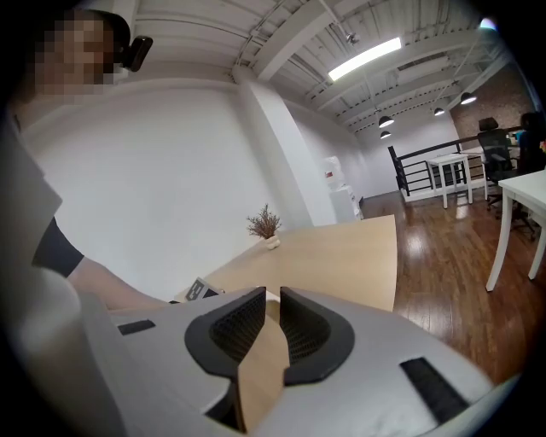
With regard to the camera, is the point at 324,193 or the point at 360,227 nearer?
the point at 360,227

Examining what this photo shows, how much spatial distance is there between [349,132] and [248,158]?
527.1cm

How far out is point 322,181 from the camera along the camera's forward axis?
1786 millimetres

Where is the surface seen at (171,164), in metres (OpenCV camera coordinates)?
(-0.781, -0.407, 0.781)

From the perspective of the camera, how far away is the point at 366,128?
3856mm

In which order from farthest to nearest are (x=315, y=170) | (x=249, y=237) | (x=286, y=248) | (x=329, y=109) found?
(x=329, y=109), (x=315, y=170), (x=249, y=237), (x=286, y=248)

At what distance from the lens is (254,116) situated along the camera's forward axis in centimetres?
120.2

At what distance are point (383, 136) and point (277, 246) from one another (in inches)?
237.02

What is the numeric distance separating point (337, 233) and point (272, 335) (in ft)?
1.988

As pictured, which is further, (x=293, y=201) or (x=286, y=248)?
(x=293, y=201)

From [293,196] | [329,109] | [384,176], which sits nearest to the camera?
[293,196]

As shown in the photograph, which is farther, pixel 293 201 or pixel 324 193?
pixel 324 193

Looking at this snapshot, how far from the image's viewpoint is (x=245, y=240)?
111.1cm

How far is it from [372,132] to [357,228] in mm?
5680

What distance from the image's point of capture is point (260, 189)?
127.4cm

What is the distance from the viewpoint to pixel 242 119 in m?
1.230

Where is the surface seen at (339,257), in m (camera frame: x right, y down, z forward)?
(0.264, 0.158, 0.472)

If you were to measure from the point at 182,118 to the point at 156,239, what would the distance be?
104.5 cm

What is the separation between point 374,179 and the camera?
15.155ft

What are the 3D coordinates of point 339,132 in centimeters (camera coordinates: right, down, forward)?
(198.7, -261.1, 327.7)

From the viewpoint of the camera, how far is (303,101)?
2116mm

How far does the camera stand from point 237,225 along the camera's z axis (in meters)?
1.081

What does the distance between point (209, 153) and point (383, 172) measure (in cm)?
597.9
